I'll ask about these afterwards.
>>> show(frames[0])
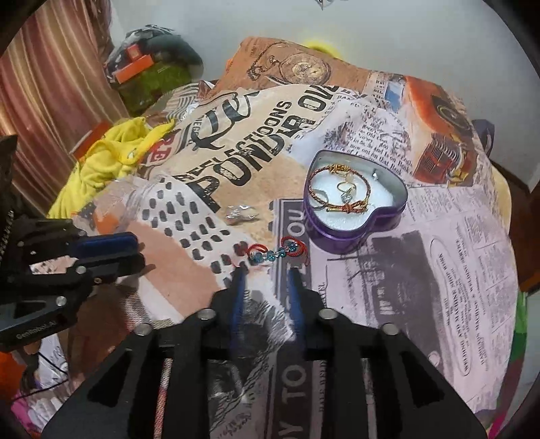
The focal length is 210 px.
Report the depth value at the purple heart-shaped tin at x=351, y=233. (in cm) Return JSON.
{"value_cm": 14.6}
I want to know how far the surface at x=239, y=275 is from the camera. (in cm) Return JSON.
{"value_cm": 11.2}
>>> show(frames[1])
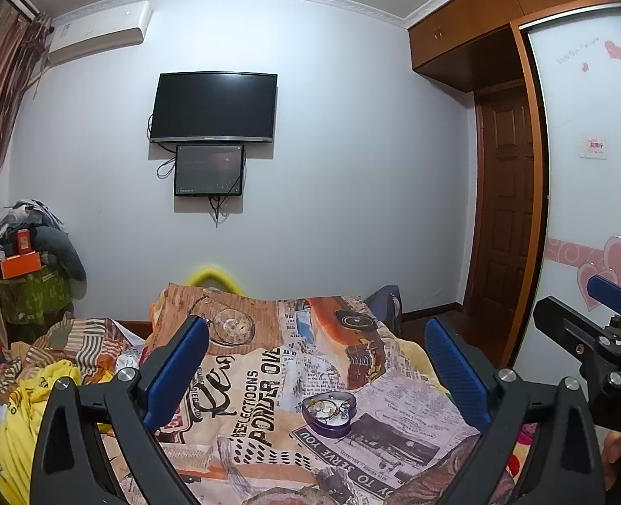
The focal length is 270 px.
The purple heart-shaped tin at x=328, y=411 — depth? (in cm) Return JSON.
{"value_cm": 42.3}
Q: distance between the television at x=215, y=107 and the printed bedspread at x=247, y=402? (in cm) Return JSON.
{"value_cm": 143.5}
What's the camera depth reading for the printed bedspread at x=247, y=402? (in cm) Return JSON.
{"value_cm": 44.6}
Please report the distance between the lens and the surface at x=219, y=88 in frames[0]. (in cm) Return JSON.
{"value_cm": 46.3}
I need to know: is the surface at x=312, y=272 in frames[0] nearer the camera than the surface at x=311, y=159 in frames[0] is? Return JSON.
{"value": true}
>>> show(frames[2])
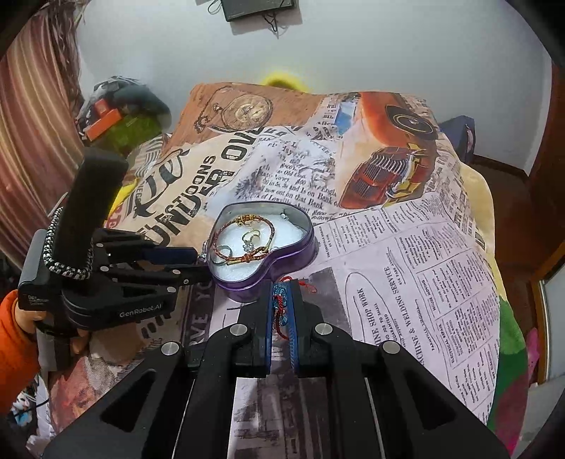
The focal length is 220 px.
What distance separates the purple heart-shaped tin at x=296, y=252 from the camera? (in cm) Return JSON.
{"value_cm": 18.5}
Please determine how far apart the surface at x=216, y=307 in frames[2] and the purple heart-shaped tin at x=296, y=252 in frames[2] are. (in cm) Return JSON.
{"value_cm": 8.8}
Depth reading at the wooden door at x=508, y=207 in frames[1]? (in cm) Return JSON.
{"value_cm": 160.8}
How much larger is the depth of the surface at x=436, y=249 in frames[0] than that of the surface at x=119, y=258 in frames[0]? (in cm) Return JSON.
{"value_cm": 3.1}
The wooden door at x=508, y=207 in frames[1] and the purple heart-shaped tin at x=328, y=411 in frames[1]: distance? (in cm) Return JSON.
{"value_cm": 199.2}
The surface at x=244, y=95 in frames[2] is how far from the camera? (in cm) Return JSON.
{"value_cm": 50.0}
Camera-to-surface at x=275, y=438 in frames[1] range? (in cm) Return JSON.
{"value_cm": 35.5}
